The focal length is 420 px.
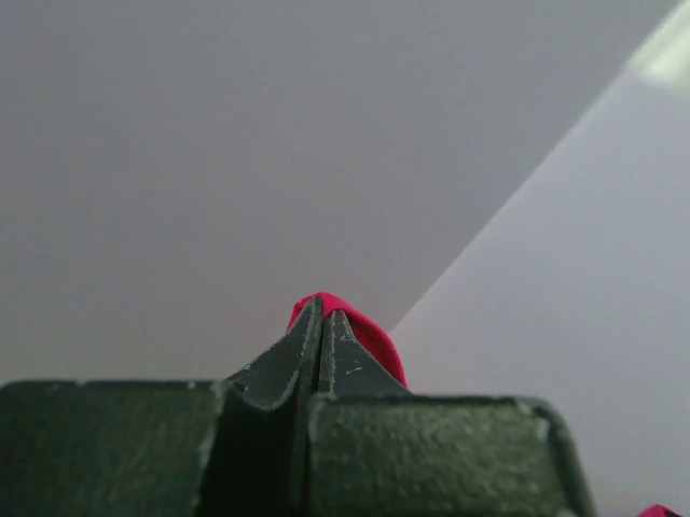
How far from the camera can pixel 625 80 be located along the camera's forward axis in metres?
0.723

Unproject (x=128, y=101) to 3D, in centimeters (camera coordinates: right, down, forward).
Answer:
(-18.3, -13.6, 35.6)

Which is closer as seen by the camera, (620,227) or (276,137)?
(276,137)

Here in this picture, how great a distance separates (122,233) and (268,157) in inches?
6.88

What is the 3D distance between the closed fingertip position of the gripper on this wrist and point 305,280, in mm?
516

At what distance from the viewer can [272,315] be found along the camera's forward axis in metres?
0.683

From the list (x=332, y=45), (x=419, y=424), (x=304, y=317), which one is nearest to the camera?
(x=419, y=424)

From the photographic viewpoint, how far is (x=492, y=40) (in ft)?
1.661

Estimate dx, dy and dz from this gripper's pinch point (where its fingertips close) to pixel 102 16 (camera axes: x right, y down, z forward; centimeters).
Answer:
(-17.1, -19.8, 15.8)

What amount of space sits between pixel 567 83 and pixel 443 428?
75.7cm

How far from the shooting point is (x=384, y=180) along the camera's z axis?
58.9 cm

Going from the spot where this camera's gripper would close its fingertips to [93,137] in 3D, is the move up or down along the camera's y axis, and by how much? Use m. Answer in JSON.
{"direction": "up", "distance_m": 0.125}

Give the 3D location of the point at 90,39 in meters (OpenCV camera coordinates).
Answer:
(-0.190, -0.167, 0.313)

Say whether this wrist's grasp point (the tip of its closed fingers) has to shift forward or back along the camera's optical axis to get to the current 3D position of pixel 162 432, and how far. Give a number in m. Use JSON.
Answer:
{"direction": "back", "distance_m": 0.118}

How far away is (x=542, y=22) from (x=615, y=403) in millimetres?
583

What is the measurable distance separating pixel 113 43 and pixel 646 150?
30.68 inches

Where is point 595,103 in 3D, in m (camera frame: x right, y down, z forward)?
(0.443, -0.277, 0.734)

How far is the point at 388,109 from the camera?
50.3 centimetres

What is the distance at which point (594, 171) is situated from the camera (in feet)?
2.432

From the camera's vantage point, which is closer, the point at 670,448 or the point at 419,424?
the point at 419,424

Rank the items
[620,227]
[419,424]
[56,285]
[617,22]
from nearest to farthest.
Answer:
[419,424]
[56,285]
[617,22]
[620,227]

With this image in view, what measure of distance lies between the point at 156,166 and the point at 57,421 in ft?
1.385

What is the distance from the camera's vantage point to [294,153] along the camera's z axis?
48.0 centimetres

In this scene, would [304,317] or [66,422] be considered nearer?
[66,422]

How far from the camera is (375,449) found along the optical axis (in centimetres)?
3.1

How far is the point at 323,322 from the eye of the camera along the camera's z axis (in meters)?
0.123

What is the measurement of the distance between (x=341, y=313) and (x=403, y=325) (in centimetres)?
85.6
